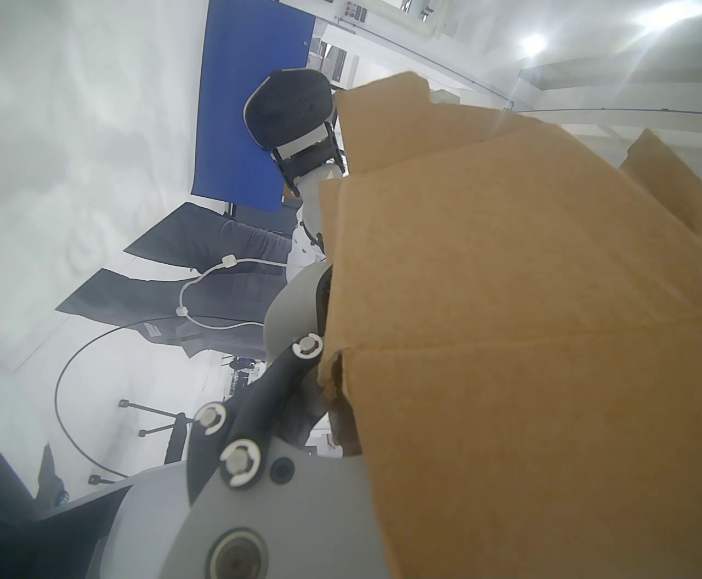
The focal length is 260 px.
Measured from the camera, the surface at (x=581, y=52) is 358.6 centimetres away.
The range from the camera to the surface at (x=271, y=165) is 59.7 centimetres.
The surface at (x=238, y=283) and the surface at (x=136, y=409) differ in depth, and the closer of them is the surface at (x=238, y=283).
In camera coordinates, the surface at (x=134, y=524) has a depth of 30.0 centimetres.
